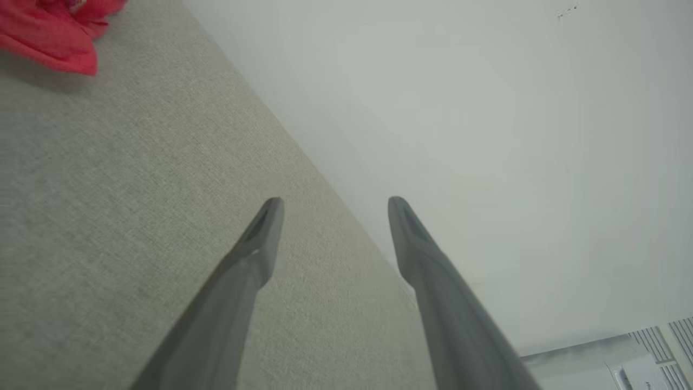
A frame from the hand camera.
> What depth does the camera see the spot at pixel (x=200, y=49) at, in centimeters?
The spot at pixel (x=200, y=49) sits about 32.3 cm away.
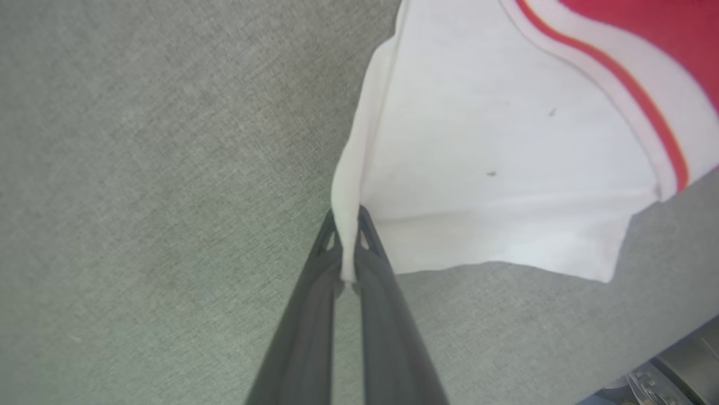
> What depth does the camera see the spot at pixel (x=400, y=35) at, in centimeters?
The spot at pixel (x=400, y=35) sits about 10.4 cm away.
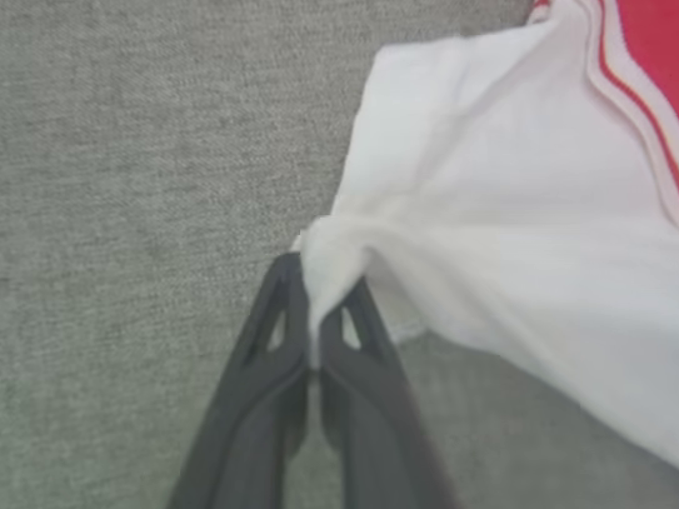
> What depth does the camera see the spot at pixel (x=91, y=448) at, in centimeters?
The spot at pixel (x=91, y=448) sits about 12.5 cm away.
